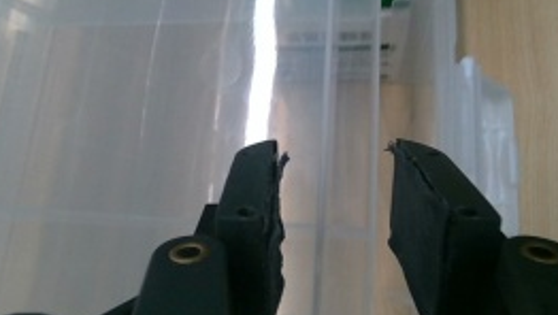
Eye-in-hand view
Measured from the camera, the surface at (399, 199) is 11 cm away.
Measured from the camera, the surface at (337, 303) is 25 cm away.
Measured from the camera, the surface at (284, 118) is 28 cm away.
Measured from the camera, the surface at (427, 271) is 9 cm away.
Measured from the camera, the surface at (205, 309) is 6 cm away.
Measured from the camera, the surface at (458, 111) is 17 cm away.
